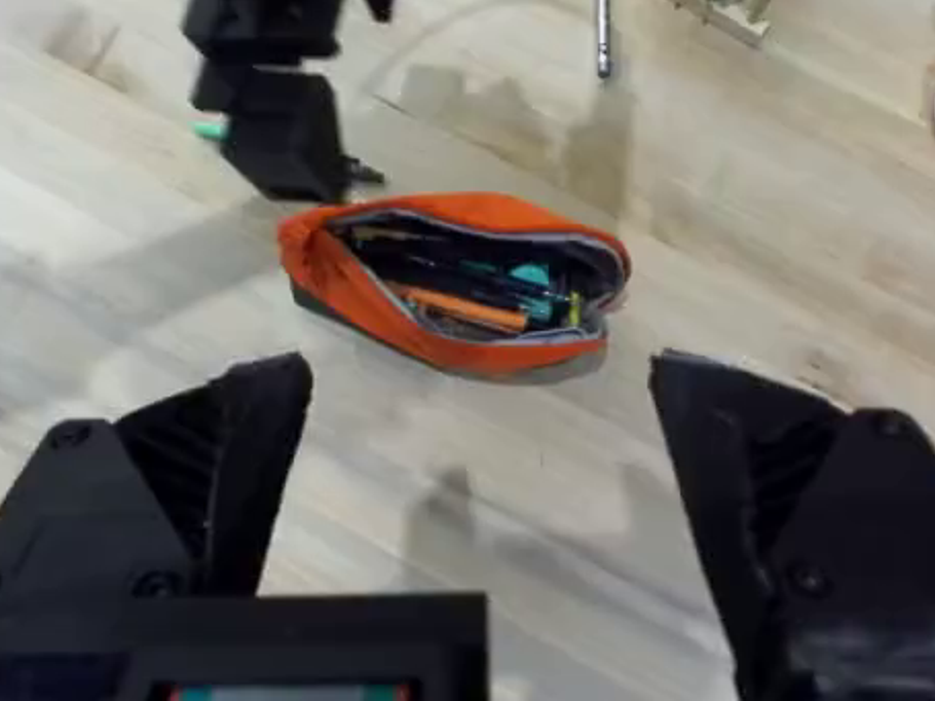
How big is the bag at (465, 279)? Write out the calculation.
Real size ≈ 22.1 cm
Endpoints: (285, 219), (607, 326)
Size in the image = √((607 - 285)² + (326 - 219)²) = 339 px
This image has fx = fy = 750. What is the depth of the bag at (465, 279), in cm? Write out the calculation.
Depth = focal length × real size / size in the image = 750 × 22.1 / 339 = 48.9 cm
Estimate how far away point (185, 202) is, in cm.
54.5
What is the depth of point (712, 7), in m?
0.578
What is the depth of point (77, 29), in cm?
57.3
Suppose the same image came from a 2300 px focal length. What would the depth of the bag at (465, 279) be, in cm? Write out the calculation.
Depth = focal length × real size / size in the image = 2300 × 22.1 / 339 = 149.9 cm
